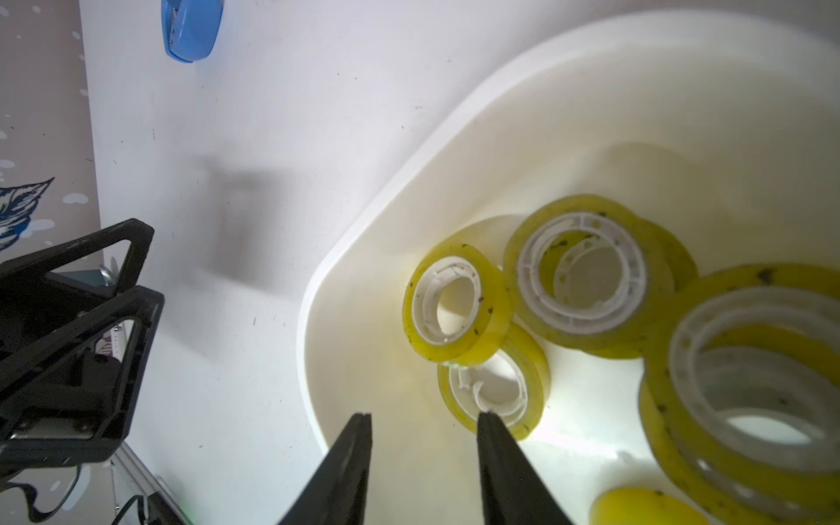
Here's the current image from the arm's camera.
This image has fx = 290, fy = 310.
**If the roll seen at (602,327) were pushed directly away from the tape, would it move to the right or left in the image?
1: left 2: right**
2

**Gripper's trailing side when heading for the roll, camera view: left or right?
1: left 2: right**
1

